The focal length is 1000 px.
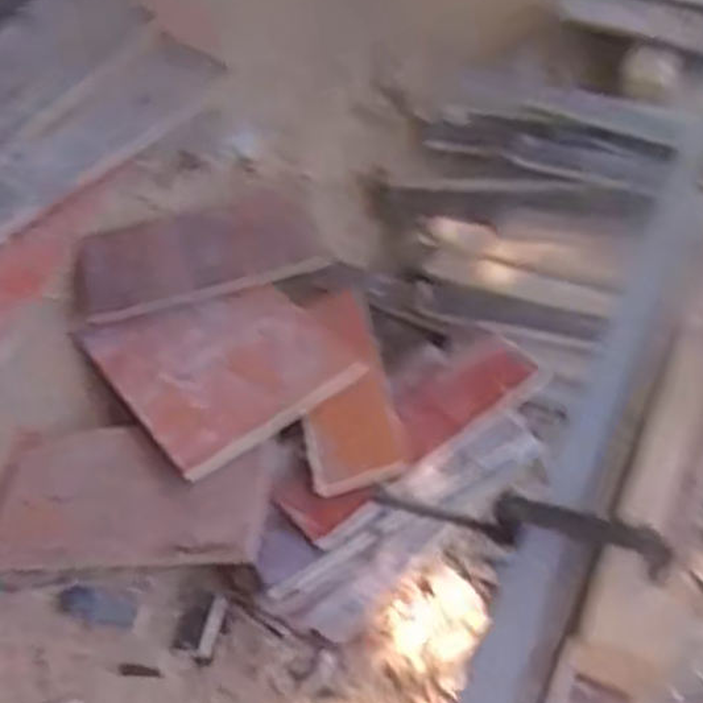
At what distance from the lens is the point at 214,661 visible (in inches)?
58.44

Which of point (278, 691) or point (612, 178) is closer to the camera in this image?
point (278, 691)

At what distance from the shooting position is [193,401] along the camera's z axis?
172.9 centimetres

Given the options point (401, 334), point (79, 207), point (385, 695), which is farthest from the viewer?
point (79, 207)

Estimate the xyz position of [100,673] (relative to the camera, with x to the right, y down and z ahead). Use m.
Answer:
(-0.383, 0.492, 1.508)

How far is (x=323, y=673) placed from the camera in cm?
144.9

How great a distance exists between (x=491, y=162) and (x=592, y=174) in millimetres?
221

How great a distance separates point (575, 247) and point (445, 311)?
0.263 m

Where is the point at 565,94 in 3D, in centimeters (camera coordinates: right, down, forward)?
(42.8, -51.5, 202.9)

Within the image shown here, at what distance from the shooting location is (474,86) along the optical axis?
220.7 cm

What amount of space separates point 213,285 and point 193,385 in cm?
26.4

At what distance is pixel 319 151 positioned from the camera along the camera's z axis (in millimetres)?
2328

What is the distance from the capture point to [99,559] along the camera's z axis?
158.2 centimetres

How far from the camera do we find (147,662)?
59.36 inches

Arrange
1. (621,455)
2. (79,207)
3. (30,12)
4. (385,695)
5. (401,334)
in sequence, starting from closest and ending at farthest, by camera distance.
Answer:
(621,455) → (385,695) → (401,334) → (79,207) → (30,12)

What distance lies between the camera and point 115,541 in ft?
5.206

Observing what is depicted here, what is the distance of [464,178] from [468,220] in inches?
6.15

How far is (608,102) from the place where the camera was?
76.41 inches

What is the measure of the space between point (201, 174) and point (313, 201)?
29.2 cm

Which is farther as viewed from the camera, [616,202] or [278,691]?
[616,202]

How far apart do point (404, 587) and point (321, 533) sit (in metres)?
0.152

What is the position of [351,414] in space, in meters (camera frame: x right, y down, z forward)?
(0.000, 0.103, 1.622)

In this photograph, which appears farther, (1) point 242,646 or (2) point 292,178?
(2) point 292,178
